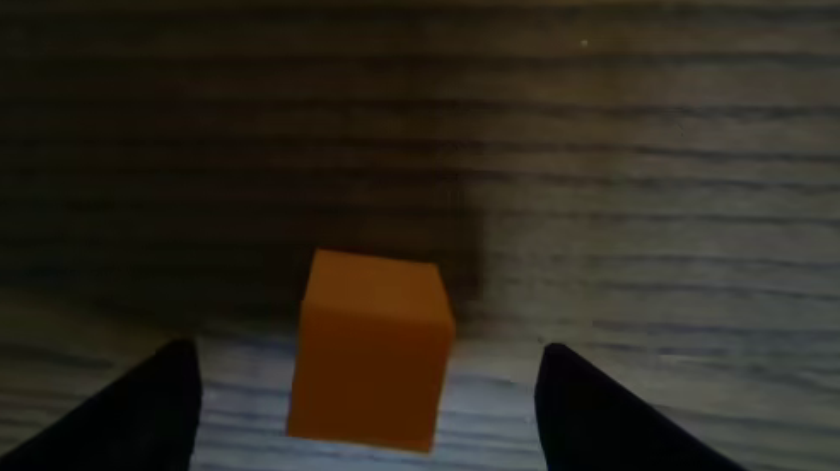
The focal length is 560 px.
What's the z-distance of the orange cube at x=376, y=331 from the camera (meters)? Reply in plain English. Along the camera's viewing axis, the orange cube at x=376, y=331 is 0.093 meters out.
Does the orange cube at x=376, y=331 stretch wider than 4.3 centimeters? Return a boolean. false
